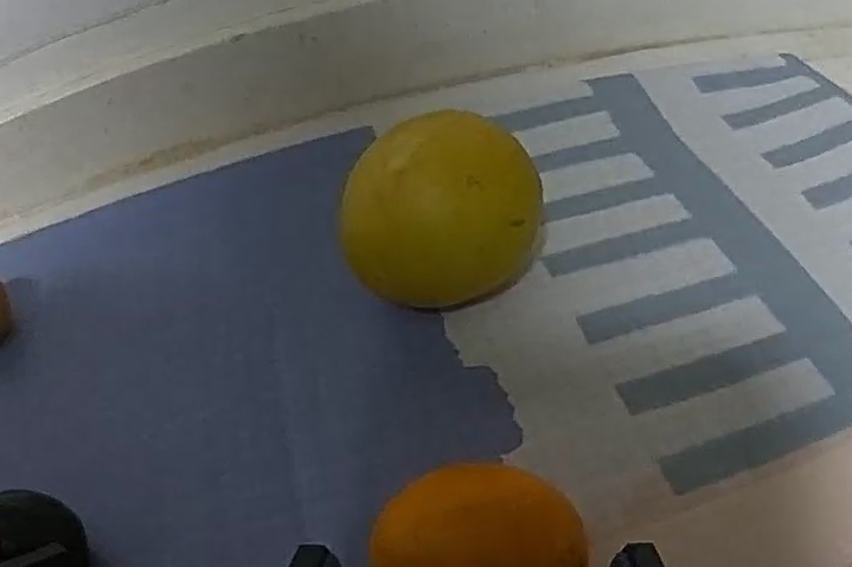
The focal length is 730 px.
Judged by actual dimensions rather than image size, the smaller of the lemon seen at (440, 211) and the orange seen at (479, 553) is the orange.
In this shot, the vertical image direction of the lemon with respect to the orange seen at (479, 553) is up.
